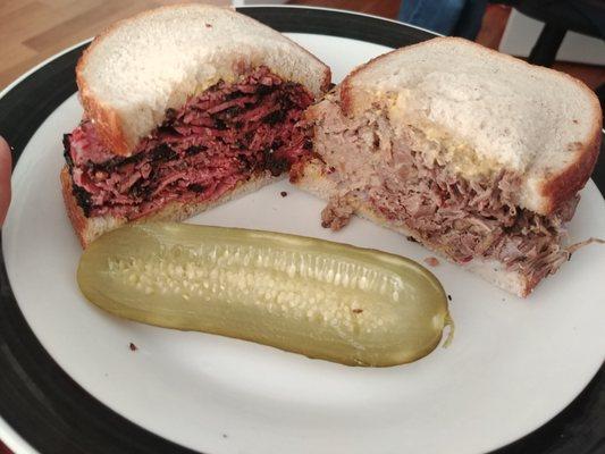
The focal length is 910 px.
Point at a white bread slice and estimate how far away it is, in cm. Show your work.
Position in the image: (488, 112)
Edge pixels: (363, 65), (597, 153)
Apparent span = √((597 - 363)² + (153 - 65)²) = 250 px
True span ≈ 9.4 cm
Distance = focal length × true span / apparent span = 910 × 9.4 / 250 = 34.2 cm
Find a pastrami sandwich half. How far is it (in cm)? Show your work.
Position in the image: (459, 156)
Edge pixels: (309, 119), (584, 183)
Apparent span = √((584 - 309)² + (183 - 119)²) = 282 px
True span ≈ 10.7 cm
Distance = focal length × true span / apparent span = 910 × 10.7 / 282 = 34.5 cm
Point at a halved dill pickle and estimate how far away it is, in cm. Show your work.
Position in the image: (268, 291)
Edge pixels: (81, 260), (448, 318)
Apparent span = √((448 - 81)² + (318 - 260)²) = 372 px
True span ≈ 12.5 cm
Distance = focal length × true span / apparent span = 910 × 12.5 / 372 = 30.6 cm
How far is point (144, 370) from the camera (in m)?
0.30
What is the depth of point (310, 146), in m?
0.38
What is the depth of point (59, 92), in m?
0.37
